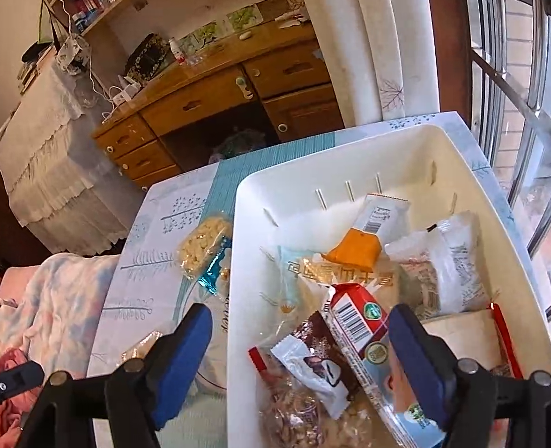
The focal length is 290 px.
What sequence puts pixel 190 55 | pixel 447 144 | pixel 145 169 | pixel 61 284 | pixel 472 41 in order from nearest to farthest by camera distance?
pixel 447 144, pixel 472 41, pixel 61 284, pixel 190 55, pixel 145 169

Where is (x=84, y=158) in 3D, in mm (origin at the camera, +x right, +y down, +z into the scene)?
(-986, -338, 1208)

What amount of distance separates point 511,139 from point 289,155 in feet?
1.623

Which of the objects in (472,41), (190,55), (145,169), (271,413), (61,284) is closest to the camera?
(271,413)

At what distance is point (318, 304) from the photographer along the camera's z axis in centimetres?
26.4

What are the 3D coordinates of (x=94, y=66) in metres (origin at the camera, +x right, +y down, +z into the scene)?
(-0.948, -0.804, 1.095)

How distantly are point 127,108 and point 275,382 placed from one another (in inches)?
49.79

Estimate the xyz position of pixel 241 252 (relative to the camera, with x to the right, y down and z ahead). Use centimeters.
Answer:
(-3.4, 2.8, 28.8)

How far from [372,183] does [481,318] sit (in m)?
0.214

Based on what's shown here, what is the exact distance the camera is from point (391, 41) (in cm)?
30.6

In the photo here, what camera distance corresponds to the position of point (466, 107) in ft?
1.682

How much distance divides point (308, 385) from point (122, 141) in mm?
1315

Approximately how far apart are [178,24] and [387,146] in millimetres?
1434

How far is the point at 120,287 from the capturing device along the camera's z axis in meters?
0.473

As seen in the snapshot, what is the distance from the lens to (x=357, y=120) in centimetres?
46.5

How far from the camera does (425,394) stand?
0.216ft

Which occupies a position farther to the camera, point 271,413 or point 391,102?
point 391,102

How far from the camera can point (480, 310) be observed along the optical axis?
199 millimetres

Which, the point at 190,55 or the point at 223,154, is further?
the point at 223,154

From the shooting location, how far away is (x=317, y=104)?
918 mm

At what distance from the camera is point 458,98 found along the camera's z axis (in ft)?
1.649

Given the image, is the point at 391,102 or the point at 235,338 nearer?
the point at 235,338

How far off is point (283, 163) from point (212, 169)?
269 millimetres
